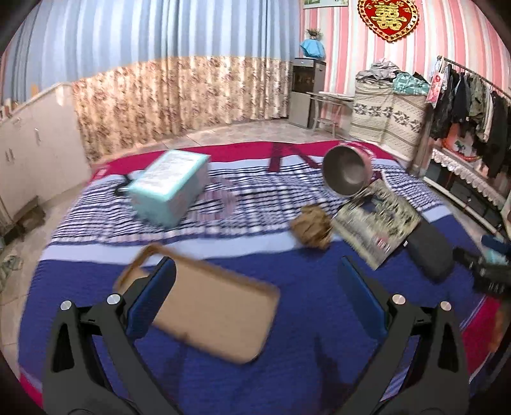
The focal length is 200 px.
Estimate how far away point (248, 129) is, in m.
2.327
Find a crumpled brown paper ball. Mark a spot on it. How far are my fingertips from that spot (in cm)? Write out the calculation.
Where the fingertips would meet: at (255, 254), depth ≈ 13.1 cm
Crumpled brown paper ball: at (312, 229), depth ≈ 19.6 cm
Ahead = object depth - fingertip depth = 19.6 - 13.1 = 6.5 cm
Right of the fingertips ≈ 5.9 cm
Down from the fingertips ≈ -0.8 cm
Straight-line distance = √(ahead² + right² + down²) = √(6.5² + 5.9² + (-0.8)²) = 8.8 cm
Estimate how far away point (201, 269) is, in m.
0.180
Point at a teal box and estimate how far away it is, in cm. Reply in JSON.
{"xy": [169, 187], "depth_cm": 21.2}
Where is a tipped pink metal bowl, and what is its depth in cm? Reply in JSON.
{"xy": [347, 172], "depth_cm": 29.7}
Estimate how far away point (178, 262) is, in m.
0.186
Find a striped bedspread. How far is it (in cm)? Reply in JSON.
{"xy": [303, 361], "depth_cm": 11.2}
